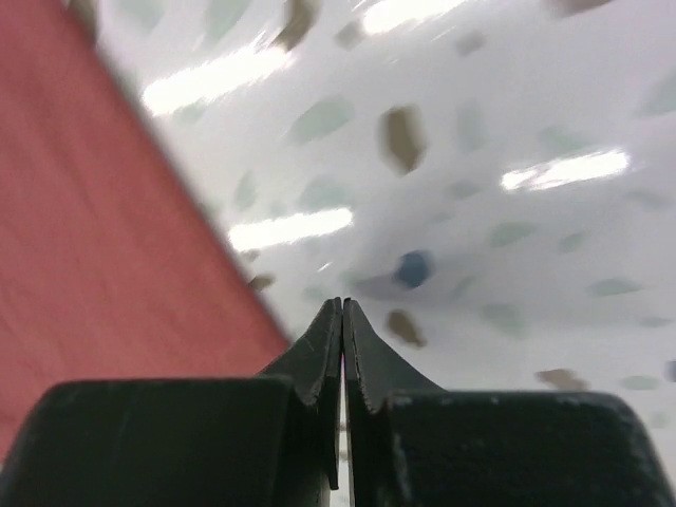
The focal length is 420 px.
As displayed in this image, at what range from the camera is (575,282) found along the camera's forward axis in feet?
0.446

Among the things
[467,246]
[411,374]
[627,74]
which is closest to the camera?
[411,374]

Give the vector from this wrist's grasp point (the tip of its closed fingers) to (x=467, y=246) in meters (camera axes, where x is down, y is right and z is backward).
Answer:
(-0.022, 0.042, 0.010)

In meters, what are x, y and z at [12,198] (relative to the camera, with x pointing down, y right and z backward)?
(-0.027, -0.144, -0.177)

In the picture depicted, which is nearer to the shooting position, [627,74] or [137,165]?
[627,74]

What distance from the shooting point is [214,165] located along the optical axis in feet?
0.486

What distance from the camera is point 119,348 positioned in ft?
0.665

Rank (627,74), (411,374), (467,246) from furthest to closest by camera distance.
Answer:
(467,246), (627,74), (411,374)

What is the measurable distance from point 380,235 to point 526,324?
0.199ft

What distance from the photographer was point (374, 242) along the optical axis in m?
0.146

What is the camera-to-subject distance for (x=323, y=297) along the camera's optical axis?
0.162 metres

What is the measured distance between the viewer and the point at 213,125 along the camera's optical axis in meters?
0.142

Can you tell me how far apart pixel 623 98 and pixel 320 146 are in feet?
0.287

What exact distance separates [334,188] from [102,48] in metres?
0.092

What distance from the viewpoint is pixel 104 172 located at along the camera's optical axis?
161mm

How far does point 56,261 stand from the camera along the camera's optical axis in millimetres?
188

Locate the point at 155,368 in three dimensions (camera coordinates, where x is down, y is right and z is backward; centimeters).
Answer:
(5.3, -9.4, -20.3)

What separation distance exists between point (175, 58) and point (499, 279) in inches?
5.12

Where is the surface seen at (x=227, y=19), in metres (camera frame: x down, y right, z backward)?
(-0.073, -0.036, -0.126)

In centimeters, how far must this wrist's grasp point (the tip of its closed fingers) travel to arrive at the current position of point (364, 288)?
1.3

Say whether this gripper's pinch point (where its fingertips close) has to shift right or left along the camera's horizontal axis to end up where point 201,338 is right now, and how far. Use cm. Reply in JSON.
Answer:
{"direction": "left", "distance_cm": 6.4}

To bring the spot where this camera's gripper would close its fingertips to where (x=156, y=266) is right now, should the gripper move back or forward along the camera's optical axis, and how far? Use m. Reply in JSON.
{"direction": "forward", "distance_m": 0.025}

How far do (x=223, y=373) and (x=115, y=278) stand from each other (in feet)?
0.211

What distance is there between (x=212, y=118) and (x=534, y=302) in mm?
127

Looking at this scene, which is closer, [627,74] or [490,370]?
[627,74]

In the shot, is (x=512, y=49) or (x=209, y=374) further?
(x=209, y=374)

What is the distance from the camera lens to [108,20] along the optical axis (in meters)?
0.134
